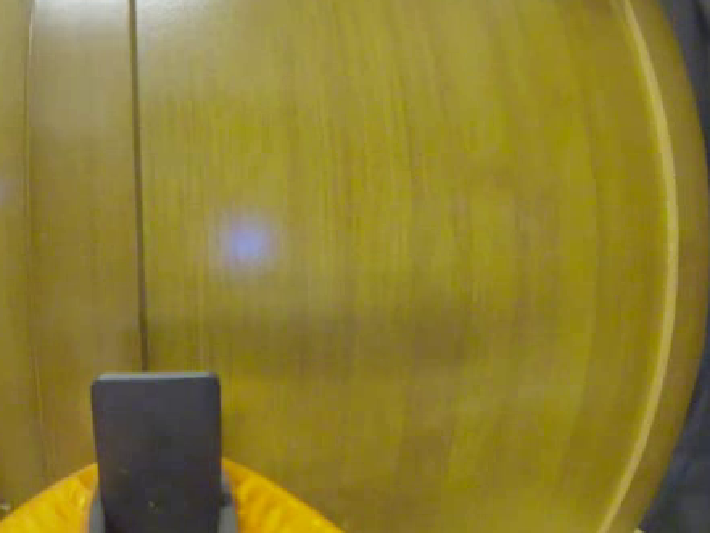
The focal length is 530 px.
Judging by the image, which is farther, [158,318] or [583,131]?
[583,131]

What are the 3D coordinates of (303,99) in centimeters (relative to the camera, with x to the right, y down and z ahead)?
(-1.3, -5.7, 15.0)

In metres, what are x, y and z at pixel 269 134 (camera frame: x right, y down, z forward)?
(-0.024, -0.044, 0.148)

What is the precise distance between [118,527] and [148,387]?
41 millimetres

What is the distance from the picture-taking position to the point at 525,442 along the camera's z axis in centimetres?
18.4

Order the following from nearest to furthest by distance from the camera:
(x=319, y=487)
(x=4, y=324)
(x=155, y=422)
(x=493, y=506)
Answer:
1. (x=155, y=422)
2. (x=4, y=324)
3. (x=319, y=487)
4. (x=493, y=506)

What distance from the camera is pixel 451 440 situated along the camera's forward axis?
174 mm

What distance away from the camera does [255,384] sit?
0.499ft

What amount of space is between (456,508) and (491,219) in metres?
0.118

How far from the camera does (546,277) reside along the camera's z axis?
178 millimetres

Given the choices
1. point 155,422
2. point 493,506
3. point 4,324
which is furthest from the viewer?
point 493,506

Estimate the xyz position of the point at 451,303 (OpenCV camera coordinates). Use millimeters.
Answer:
(32, 13, 168)

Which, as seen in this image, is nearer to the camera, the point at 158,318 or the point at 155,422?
the point at 155,422

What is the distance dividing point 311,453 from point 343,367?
0.111 feet

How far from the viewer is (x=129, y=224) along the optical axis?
13.8 cm

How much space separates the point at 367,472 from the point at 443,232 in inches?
3.63

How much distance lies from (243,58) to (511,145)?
0.309ft

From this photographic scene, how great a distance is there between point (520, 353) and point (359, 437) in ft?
0.213

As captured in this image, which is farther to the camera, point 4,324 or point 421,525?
point 421,525

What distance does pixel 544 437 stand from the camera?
0.187 meters

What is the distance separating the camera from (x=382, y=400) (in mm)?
164

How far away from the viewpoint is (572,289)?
0.597ft

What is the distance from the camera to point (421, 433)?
17.0 centimetres
